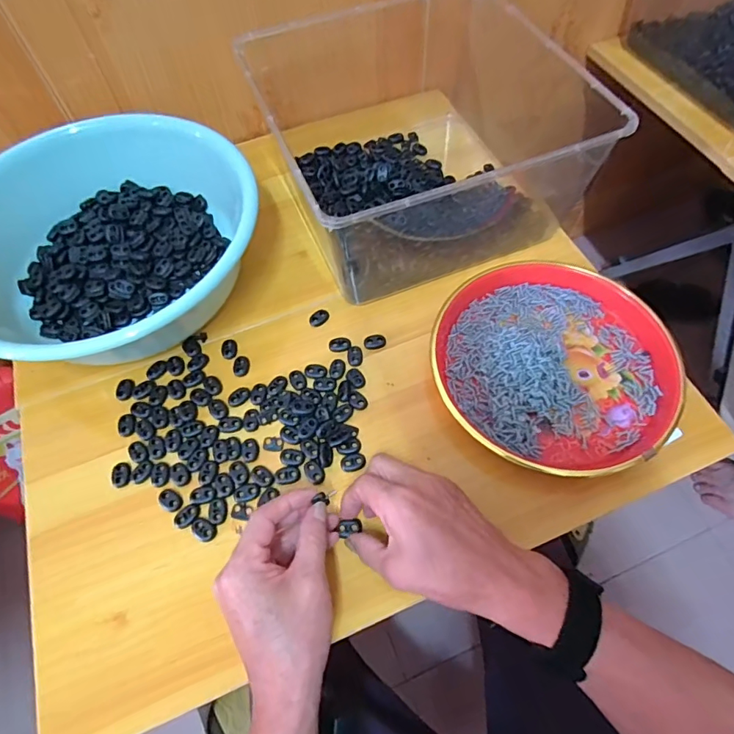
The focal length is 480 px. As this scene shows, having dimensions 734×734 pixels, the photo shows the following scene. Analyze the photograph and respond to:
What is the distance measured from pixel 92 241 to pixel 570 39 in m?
0.682

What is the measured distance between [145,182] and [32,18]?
160 millimetres

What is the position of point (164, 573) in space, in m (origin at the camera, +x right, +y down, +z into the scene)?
(-0.159, 0.163, 0.376)

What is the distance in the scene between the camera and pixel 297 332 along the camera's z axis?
0.482 meters

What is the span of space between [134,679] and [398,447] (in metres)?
0.261

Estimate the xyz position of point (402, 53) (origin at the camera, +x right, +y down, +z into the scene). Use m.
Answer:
(0.045, -0.395, 0.600)

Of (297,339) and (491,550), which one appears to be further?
(297,339)

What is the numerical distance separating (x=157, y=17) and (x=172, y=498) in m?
0.469

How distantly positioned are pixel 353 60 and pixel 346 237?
25.0 cm

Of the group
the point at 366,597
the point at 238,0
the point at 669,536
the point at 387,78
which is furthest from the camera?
the point at 669,536

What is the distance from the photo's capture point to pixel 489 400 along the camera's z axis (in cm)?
43.1

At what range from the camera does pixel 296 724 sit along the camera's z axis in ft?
0.933

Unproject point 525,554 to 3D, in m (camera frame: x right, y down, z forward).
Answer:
(0.109, 0.129, 0.329)

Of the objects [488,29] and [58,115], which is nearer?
[58,115]

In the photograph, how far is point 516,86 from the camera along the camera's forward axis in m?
0.699

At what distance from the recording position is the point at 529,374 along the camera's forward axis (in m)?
0.436

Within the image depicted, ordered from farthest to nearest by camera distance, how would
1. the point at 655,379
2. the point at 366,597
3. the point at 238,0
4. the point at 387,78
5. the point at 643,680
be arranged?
the point at 387,78 → the point at 238,0 → the point at 655,379 → the point at 366,597 → the point at 643,680

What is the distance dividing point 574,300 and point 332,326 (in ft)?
0.811

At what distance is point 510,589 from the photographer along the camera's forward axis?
12.06 inches

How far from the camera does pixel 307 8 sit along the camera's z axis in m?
0.510

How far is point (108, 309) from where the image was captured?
1.570ft

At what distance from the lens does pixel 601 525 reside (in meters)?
0.854

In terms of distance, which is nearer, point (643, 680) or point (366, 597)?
point (643, 680)
